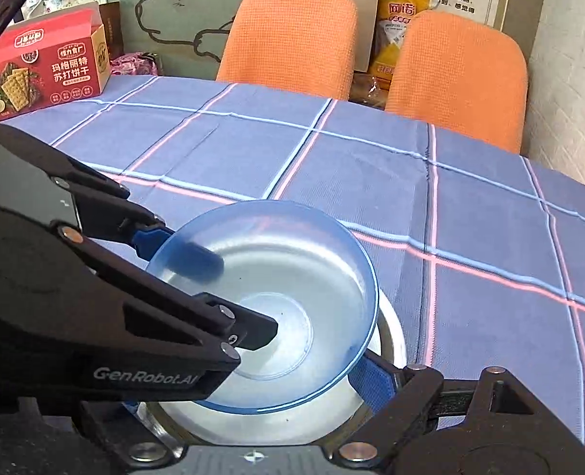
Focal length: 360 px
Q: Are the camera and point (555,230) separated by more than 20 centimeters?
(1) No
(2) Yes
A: (2)
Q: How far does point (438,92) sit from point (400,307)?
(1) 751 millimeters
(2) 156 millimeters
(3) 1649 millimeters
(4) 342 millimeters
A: (1)
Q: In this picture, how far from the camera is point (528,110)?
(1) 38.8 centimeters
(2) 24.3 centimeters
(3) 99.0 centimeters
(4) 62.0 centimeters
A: (3)
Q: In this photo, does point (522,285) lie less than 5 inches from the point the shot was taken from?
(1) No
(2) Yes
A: (1)
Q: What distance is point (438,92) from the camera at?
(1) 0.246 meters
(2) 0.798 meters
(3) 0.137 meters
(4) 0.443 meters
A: (2)
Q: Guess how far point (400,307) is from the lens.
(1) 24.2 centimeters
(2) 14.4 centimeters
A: (1)
